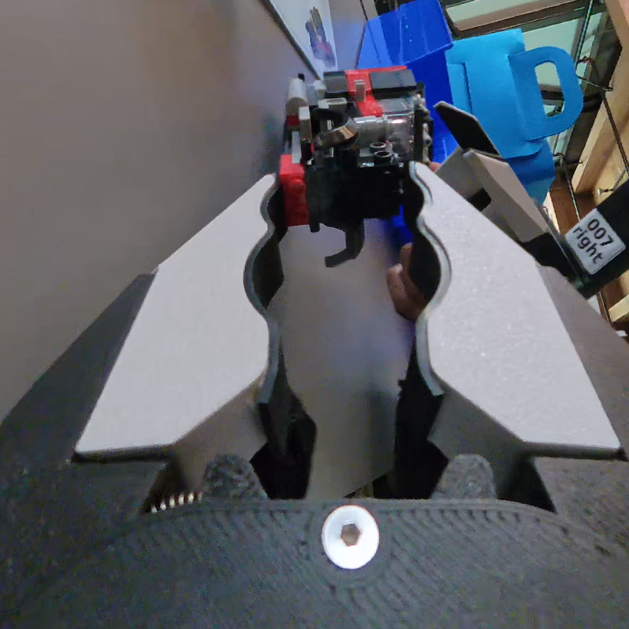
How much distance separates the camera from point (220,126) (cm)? 15.9 cm.
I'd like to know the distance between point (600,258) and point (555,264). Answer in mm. 82 mm.
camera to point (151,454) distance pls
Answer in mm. 69 mm.
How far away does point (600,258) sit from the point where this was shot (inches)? 11.9 in.
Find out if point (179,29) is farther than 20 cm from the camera Nope.
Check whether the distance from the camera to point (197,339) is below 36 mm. Nope.
